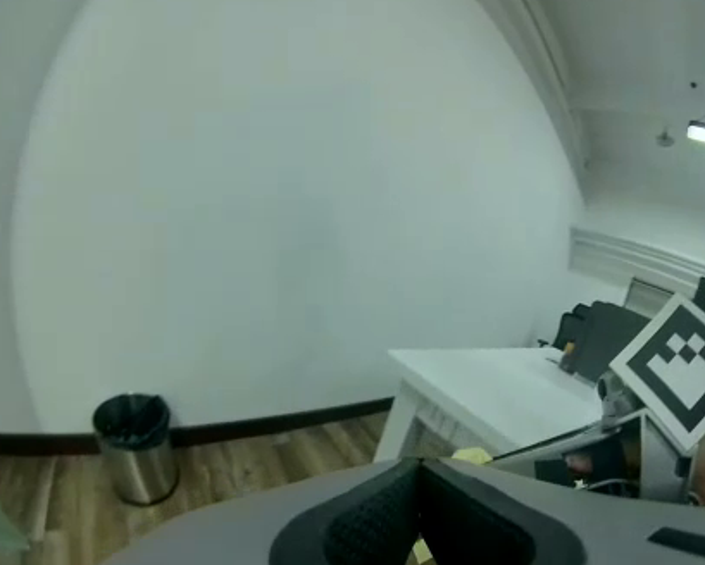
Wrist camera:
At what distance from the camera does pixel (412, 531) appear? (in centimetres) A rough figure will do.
about 7cm
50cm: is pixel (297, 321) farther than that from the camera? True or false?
true
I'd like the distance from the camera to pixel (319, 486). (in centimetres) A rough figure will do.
about 7cm
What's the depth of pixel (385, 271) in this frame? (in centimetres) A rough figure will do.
about 122cm
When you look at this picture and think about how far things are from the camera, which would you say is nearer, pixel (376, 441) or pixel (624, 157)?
pixel (376, 441)
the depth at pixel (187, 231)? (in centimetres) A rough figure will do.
about 78cm
